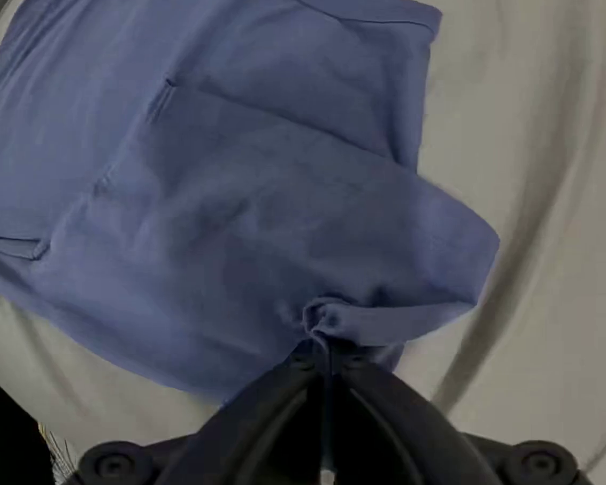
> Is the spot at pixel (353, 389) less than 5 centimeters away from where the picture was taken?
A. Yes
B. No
B.
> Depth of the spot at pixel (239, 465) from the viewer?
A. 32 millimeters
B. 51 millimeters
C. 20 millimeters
B.
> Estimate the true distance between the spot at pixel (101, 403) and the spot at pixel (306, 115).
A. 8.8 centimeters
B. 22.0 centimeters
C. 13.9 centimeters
B.
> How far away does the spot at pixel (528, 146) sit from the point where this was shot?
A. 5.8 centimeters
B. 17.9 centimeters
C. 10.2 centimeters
C.
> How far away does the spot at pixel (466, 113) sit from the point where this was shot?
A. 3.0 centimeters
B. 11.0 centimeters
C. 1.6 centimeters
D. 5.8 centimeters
B.
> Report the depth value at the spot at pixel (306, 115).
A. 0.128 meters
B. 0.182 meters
A.
